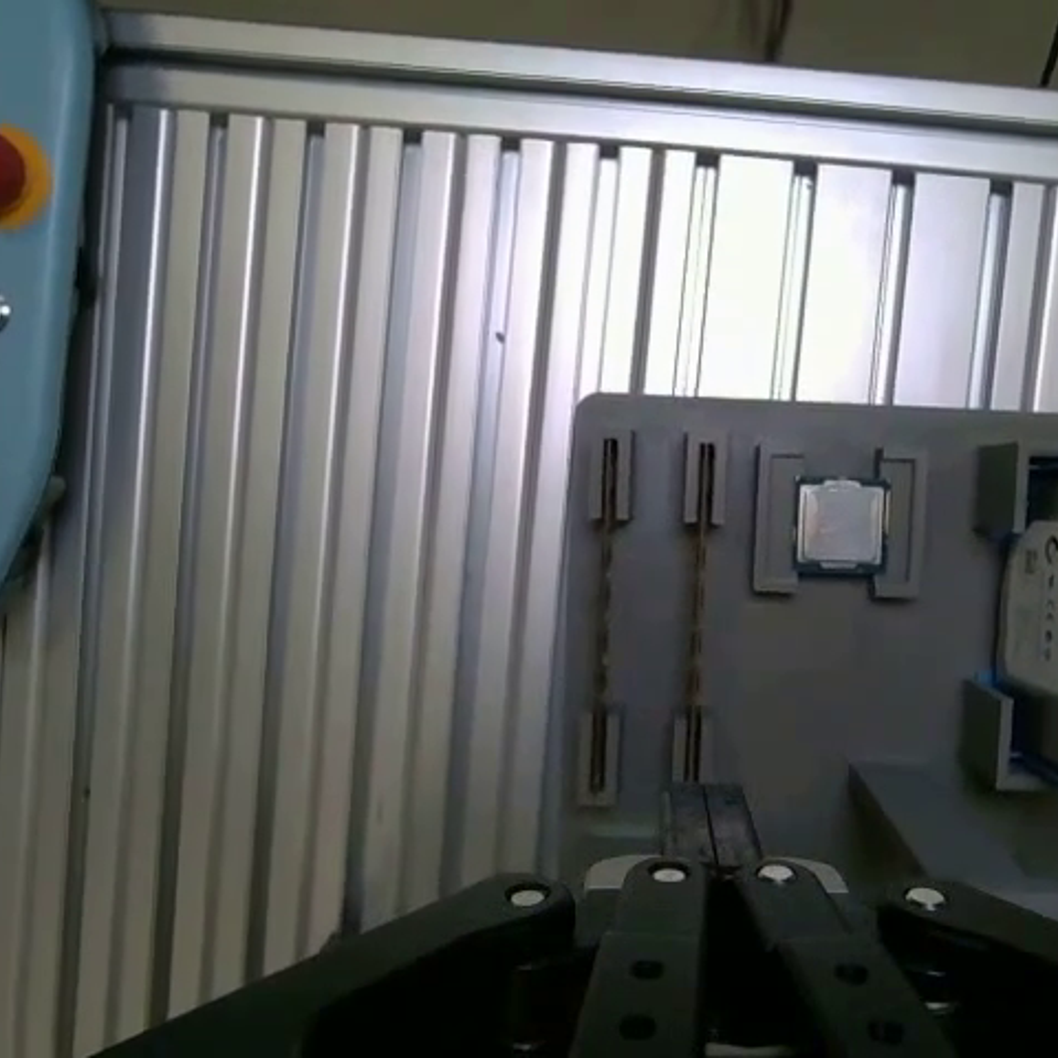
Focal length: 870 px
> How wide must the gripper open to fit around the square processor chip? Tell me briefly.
34 mm
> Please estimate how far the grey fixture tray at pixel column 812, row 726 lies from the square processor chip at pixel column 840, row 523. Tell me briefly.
approx 83 mm
